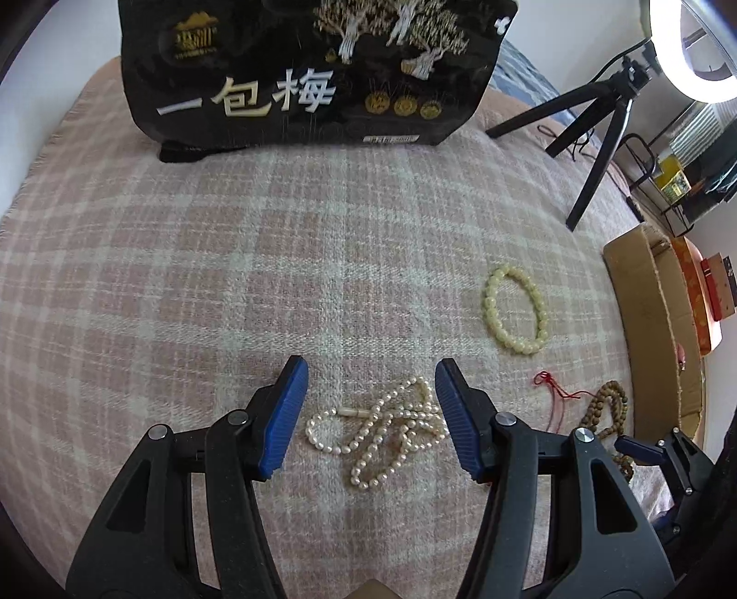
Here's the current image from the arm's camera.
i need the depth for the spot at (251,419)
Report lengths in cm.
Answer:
roughly 7.5 centimetres
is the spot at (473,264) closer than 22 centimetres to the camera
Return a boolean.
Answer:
true
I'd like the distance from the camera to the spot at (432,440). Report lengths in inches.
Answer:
roughly 5.1 inches
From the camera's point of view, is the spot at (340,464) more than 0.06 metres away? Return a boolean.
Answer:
true
